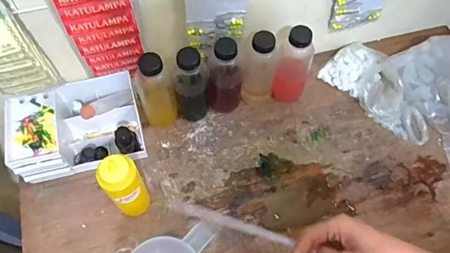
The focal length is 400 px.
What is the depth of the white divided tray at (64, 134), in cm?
76.5
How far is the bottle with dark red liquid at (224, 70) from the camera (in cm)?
76.9
